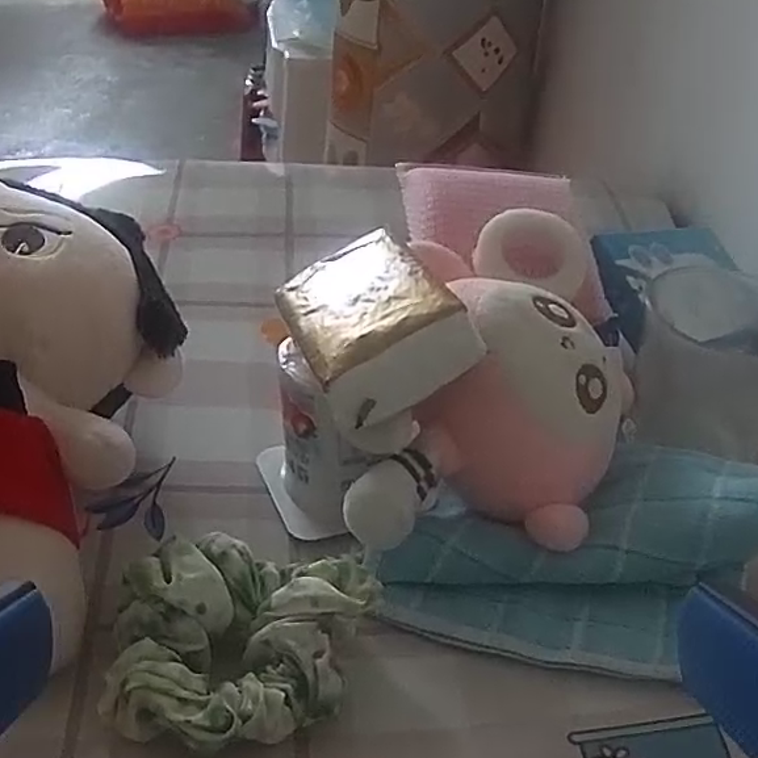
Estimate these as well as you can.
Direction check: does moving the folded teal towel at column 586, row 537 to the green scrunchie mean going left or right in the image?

left

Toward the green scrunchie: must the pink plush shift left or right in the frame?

left

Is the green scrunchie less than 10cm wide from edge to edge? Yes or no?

yes

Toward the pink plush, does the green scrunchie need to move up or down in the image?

up

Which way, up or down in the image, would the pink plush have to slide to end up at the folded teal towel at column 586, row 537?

down

